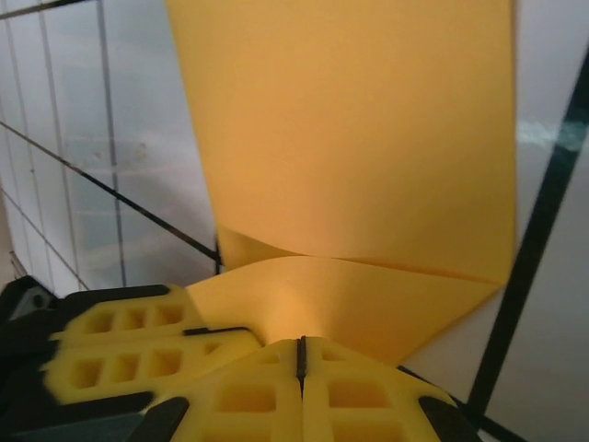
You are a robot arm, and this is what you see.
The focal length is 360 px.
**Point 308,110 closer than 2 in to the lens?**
No.

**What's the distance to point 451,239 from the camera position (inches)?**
That's 3.1 in.

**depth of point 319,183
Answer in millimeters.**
101 mm, roughly.

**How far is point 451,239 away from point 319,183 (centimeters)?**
Best guess: 3.8 cm.

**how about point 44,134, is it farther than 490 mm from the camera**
No.

